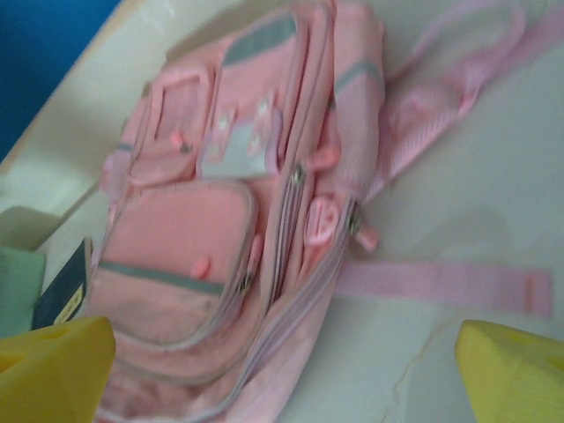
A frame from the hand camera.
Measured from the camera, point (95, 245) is 55 centimetres away.
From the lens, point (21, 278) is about 62 centimetres away.
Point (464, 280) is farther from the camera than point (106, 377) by 12 centimetres.
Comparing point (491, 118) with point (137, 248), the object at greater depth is point (137, 248).
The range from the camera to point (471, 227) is 22 centimetres.
